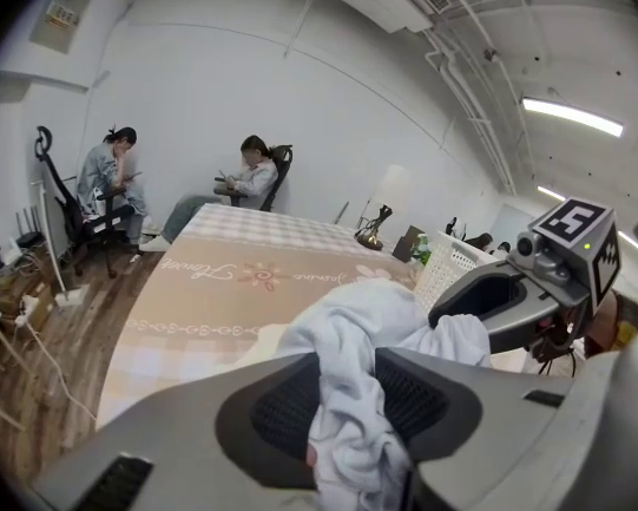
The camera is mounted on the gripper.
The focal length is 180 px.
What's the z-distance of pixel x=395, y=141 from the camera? Roughly 174.7 centimeters from the viewpoint.
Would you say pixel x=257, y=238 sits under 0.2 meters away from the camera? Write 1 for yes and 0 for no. 0
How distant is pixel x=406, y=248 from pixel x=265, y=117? approx 152.8 centimeters
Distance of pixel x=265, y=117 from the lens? Around 129.3 centimeters.
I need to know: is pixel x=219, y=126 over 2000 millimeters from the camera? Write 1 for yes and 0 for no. 0
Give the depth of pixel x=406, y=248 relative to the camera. Depth: 65.5 centimeters.
